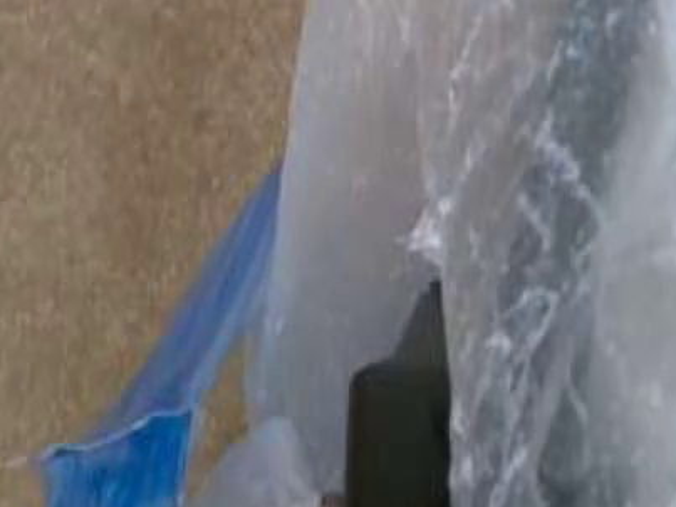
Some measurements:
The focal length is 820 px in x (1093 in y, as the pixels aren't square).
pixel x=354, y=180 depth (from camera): 16 cm.
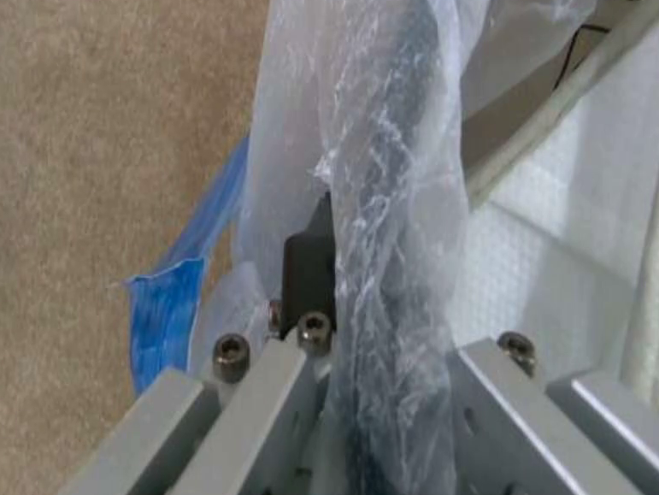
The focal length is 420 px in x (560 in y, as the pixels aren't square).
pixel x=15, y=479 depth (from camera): 33 cm.
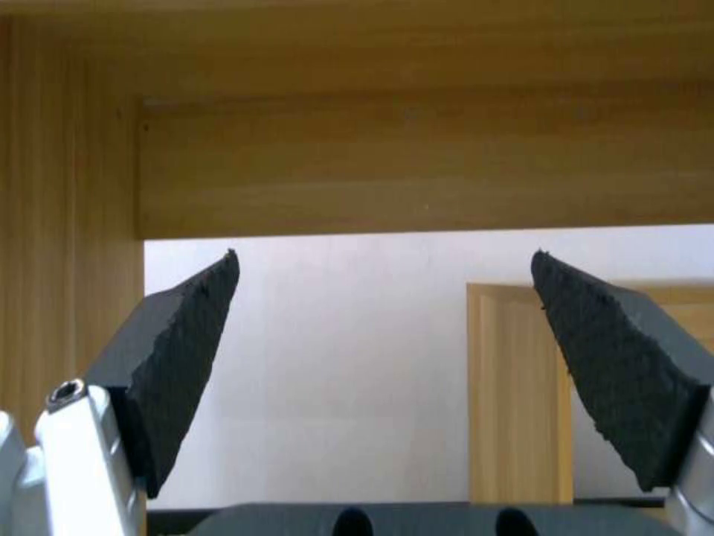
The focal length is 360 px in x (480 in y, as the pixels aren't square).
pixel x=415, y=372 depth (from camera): 96 cm.
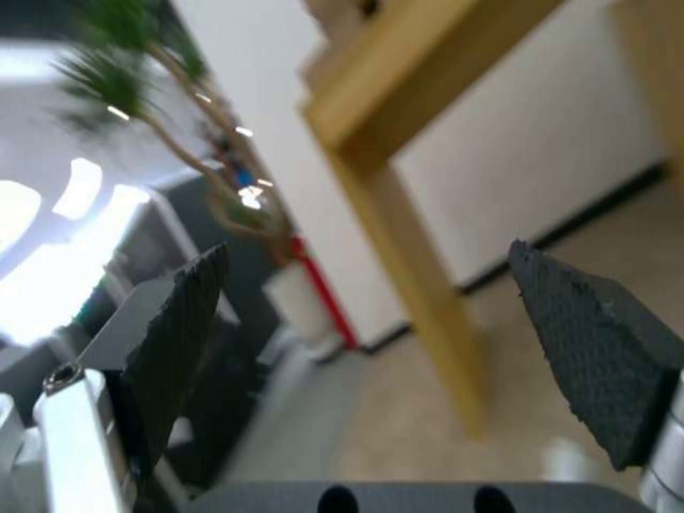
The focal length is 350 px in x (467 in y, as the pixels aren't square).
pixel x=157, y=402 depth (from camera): 8 cm.
